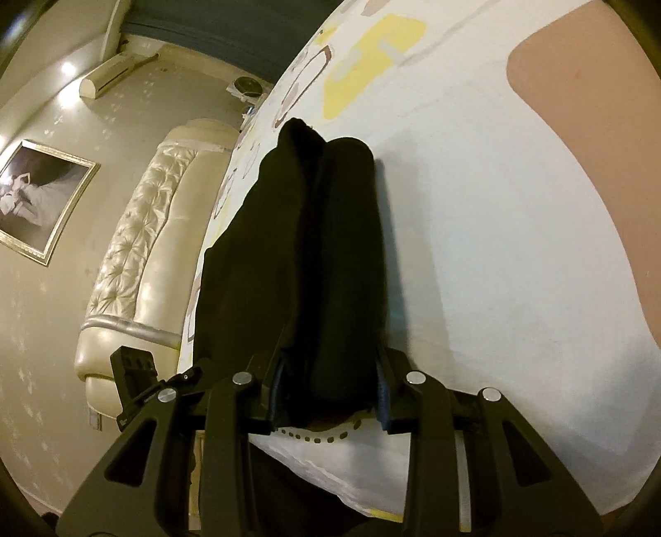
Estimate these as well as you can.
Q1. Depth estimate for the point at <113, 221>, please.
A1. about 1194mm

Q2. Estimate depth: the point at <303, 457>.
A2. about 134mm

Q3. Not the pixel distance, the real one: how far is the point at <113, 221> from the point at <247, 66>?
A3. about 2278mm

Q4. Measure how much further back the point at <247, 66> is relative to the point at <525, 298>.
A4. about 2082mm

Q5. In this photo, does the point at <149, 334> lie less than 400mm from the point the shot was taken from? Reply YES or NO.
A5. NO

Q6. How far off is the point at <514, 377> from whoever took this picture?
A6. about 62mm

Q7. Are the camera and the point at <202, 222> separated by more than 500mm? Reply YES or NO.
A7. YES

